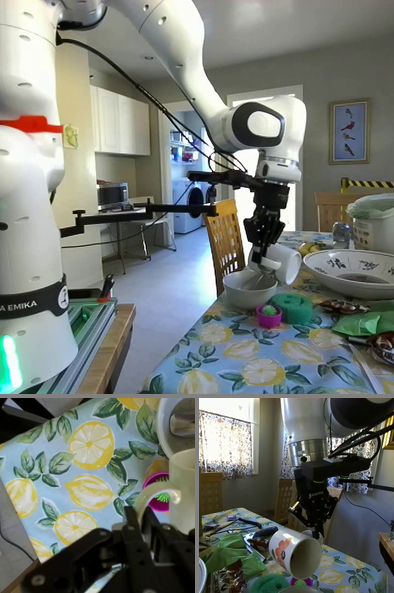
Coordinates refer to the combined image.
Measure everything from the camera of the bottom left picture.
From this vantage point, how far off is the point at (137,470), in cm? 32.0
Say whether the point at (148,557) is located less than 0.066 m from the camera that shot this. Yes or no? No
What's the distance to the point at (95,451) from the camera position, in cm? 32.7
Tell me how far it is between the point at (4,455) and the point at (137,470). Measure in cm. 23.7
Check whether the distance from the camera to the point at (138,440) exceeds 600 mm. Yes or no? No
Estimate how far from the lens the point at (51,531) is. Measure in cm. 37.2
